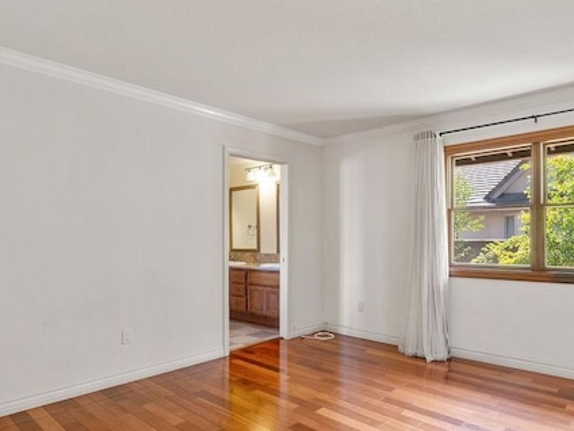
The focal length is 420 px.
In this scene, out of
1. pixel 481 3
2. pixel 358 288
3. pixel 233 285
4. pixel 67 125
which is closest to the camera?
pixel 481 3

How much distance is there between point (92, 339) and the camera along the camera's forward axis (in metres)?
3.40

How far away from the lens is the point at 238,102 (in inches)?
159

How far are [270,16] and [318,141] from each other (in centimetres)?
298

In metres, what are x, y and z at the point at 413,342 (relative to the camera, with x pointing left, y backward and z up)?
(-1.32, -4.23, -1.32)

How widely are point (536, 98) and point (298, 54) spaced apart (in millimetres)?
2263

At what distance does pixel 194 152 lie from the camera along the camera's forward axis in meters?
4.13

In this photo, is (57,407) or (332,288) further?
(332,288)

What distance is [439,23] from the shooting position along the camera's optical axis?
249 cm

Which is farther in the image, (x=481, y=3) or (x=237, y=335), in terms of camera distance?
(x=237, y=335)

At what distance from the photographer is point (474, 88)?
356 centimetres

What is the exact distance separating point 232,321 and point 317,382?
283 centimetres

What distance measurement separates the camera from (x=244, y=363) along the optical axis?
4.04 metres

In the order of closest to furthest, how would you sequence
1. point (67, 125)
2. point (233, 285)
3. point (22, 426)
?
1. point (22, 426)
2. point (67, 125)
3. point (233, 285)

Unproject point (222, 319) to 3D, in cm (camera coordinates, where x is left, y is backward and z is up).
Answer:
(65, -429, -106)

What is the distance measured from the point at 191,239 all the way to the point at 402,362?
2382mm

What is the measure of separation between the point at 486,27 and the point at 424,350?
2.96 m

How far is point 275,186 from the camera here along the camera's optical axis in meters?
6.33

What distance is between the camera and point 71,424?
2797 millimetres

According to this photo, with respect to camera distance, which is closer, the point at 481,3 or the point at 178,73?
the point at 481,3

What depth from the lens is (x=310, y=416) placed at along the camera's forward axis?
9.24 feet

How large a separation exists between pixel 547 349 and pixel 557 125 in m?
1.98

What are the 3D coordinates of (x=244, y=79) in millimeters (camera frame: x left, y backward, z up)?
(331, -3435, 1084)
